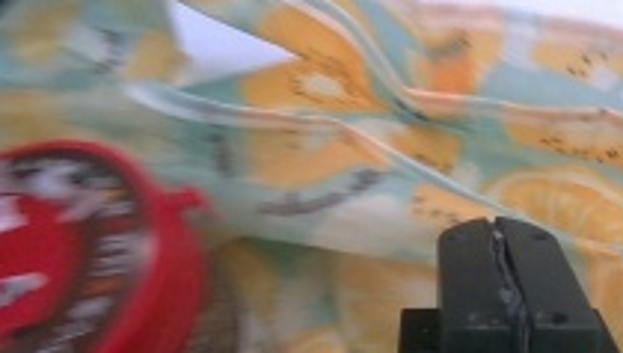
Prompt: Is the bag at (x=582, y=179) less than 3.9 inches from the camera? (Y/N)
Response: N

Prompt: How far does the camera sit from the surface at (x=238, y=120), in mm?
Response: 175 millimetres.

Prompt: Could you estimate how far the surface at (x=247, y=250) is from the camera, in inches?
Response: It's about 7.6 inches away.

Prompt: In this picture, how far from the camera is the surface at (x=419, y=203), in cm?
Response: Depth: 13.4 centimetres.

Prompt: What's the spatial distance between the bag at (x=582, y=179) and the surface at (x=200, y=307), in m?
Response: ~0.096 metres

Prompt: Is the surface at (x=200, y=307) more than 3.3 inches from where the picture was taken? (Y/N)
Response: Y

